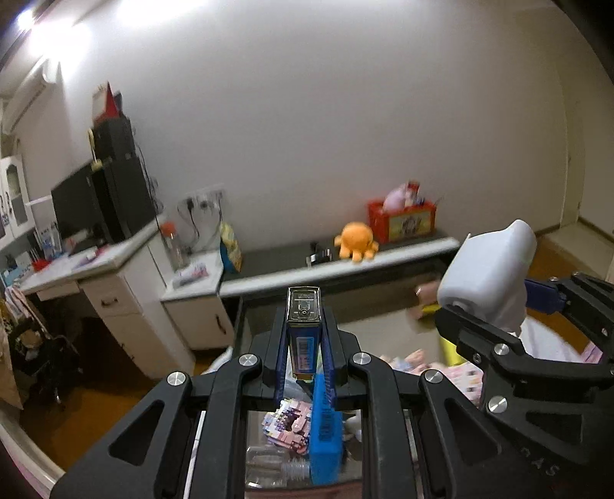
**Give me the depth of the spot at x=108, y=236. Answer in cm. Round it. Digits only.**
81

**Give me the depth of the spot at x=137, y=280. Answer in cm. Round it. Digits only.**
79

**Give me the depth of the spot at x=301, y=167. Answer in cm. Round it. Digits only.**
113

